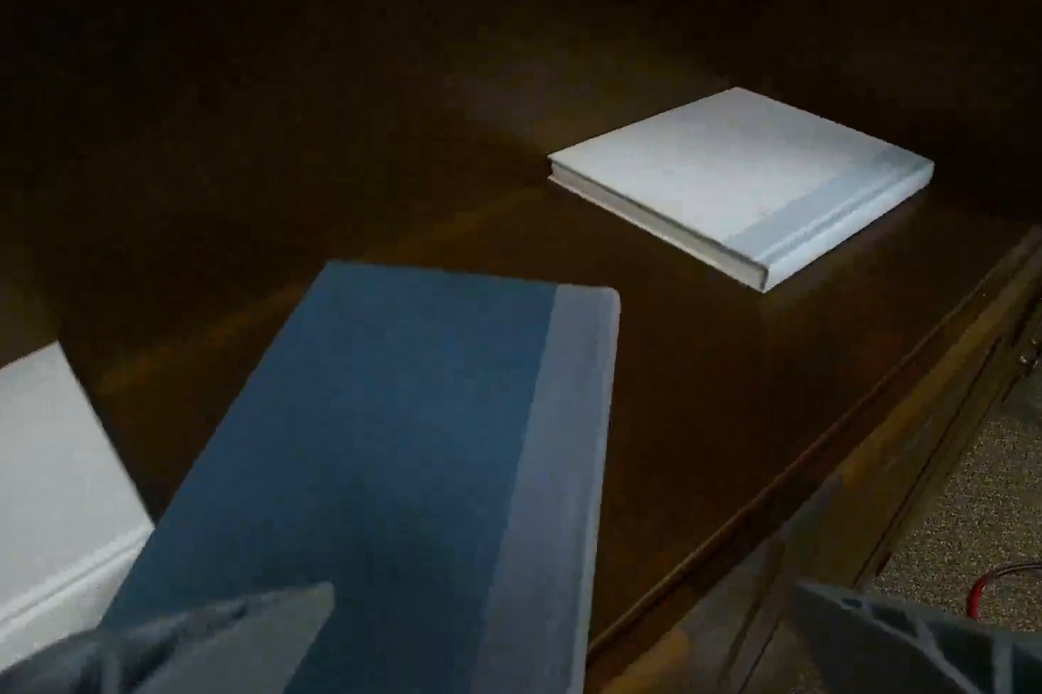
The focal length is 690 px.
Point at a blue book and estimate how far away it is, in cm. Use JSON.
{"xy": [409, 455], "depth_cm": 27.5}
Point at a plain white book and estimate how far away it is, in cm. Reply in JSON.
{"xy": [737, 176], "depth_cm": 48.3}
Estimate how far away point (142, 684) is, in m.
0.072
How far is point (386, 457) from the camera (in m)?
0.274
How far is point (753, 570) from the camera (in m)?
0.297
